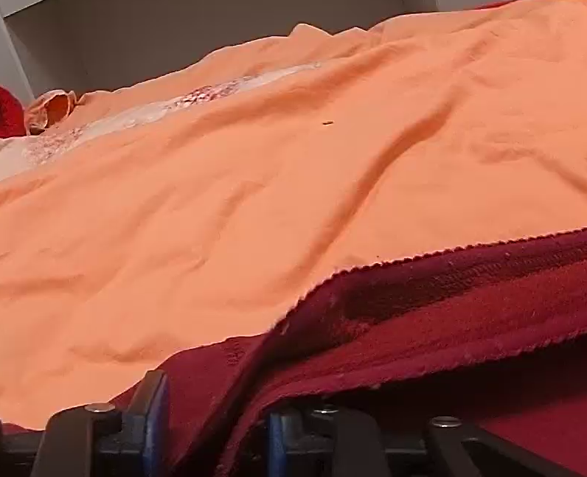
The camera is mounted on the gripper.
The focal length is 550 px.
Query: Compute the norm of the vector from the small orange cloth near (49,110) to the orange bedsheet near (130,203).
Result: about 90.1cm
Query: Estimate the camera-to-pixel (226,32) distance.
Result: about 212.4cm
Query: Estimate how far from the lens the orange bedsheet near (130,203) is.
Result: about 38.5cm
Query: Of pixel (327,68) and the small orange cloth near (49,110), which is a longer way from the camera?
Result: the small orange cloth near (49,110)
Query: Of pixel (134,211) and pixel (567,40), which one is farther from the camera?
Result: pixel (567,40)
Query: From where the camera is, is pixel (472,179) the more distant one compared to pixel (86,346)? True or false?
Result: true
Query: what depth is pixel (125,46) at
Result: about 212.3cm
